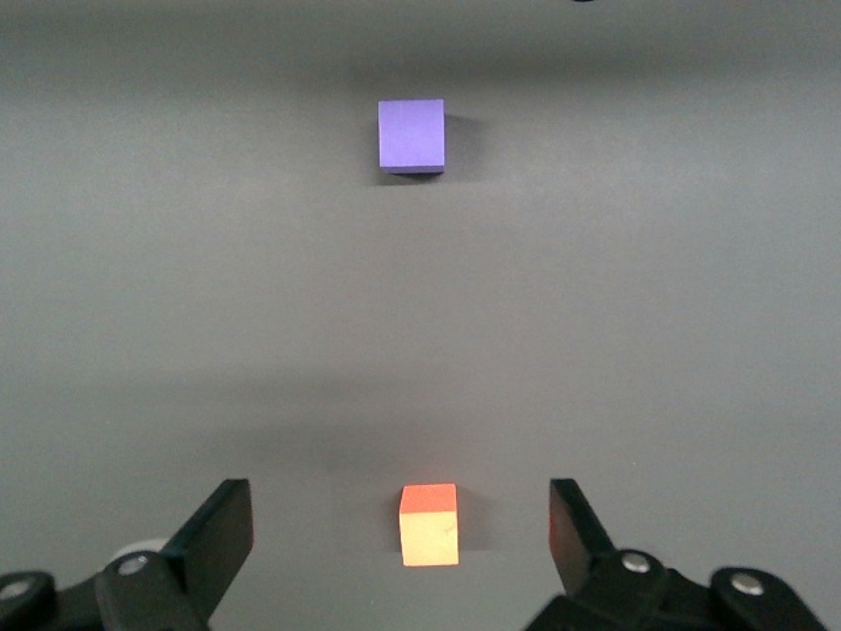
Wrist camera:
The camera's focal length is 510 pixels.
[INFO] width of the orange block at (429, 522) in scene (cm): 6.2
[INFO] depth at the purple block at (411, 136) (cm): 47.9
